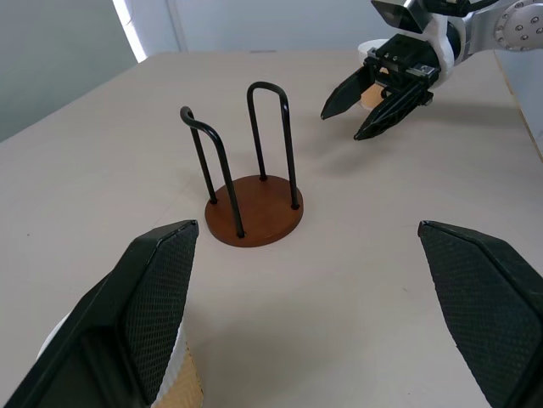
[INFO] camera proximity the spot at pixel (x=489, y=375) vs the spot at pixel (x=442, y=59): spot at pixel (x=489, y=375)
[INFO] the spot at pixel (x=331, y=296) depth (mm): 262
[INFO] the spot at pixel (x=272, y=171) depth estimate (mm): 391
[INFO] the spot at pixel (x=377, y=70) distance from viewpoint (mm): 353
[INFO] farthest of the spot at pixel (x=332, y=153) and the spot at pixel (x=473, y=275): spot at pixel (x=332, y=153)
